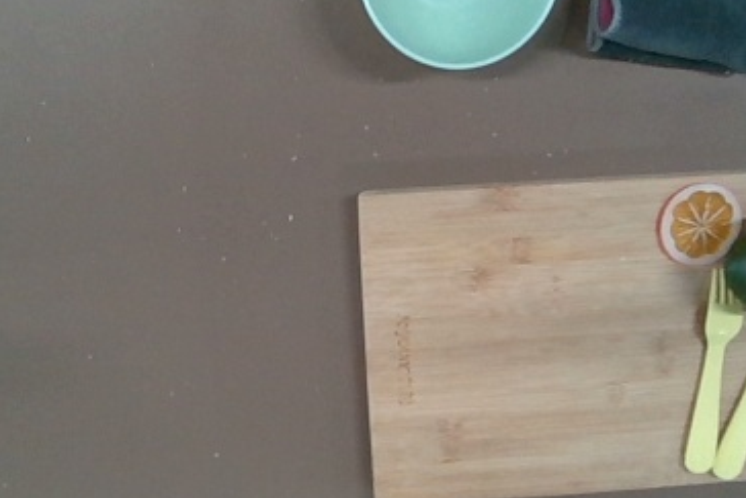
Q1. Is the width of the orange slice at pixel column 699, row 218 above 120mm?
(a) No (b) Yes
A1. a

Q2. Estimate the distance from the camera to the orange slice at pixel column 699, row 218.
(a) 974mm (b) 3164mm (c) 1755mm (d) 540mm
A2. d

